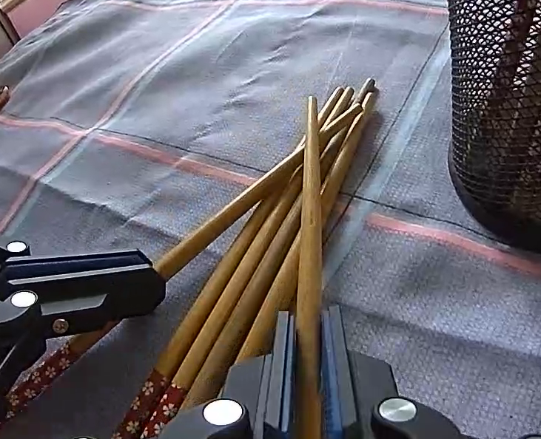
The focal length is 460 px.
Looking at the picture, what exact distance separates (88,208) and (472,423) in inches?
7.09

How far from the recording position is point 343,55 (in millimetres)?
222

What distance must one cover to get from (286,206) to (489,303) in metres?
0.077

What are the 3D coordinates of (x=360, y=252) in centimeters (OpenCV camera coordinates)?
(3.0, 1.1, 14.7)

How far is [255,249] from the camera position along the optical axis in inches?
6.01

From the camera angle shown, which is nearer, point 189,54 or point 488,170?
point 488,170

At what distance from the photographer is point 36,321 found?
0.113 m

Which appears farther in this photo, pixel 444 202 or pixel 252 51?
pixel 252 51

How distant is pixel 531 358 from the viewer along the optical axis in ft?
0.344

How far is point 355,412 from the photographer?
0.262 ft

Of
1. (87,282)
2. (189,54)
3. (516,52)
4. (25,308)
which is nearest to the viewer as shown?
(516,52)

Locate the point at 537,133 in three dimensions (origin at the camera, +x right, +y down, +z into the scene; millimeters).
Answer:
(69, -22, 102)

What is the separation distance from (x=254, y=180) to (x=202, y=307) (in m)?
0.061

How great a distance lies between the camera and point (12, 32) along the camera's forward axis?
0.598 m

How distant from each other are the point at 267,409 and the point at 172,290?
0.085m

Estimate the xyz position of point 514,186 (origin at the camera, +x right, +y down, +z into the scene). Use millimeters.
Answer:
(72, -10, 121)

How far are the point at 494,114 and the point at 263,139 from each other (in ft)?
0.357

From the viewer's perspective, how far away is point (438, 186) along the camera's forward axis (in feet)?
0.507

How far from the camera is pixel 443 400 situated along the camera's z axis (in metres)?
0.108

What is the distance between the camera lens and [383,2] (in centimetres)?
24.6

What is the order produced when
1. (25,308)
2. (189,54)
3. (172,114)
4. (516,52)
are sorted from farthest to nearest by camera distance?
(189,54) > (172,114) > (25,308) > (516,52)

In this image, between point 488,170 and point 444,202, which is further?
point 444,202

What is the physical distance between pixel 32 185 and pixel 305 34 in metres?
0.176
